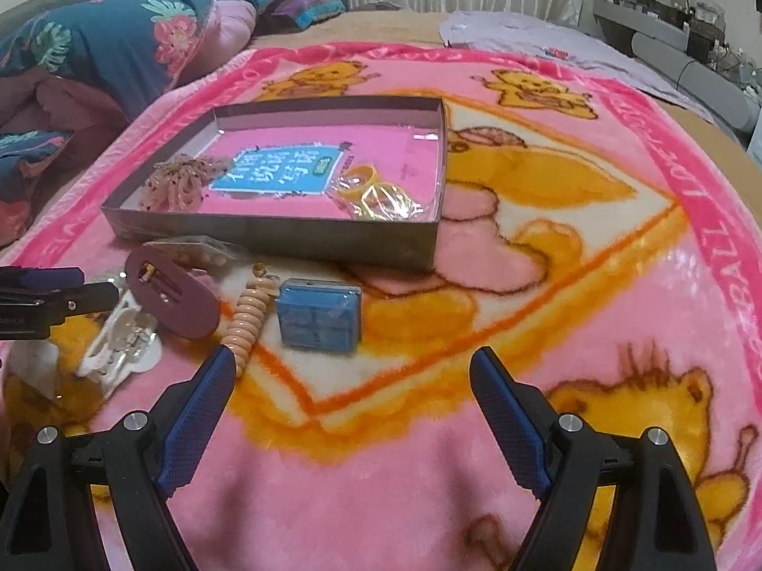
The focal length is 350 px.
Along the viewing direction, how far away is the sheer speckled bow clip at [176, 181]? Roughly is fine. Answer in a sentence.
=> From the viewpoint of this photo, the sheer speckled bow clip at [176, 181] is 29 centimeters away.
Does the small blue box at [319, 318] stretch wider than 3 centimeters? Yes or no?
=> yes
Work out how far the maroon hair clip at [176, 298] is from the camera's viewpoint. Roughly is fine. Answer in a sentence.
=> The z-distance from the camera to the maroon hair clip at [176, 298] is 18 centimeters.
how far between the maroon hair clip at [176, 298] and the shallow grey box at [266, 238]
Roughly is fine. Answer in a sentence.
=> Measured in 3D, the distance from the maroon hair clip at [176, 298] to the shallow grey box at [266, 238] is 8 centimeters.
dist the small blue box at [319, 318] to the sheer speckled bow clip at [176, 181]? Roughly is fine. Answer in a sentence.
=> Measured point to point, the small blue box at [319, 318] and the sheer speckled bow clip at [176, 181] are 22 centimeters apart.
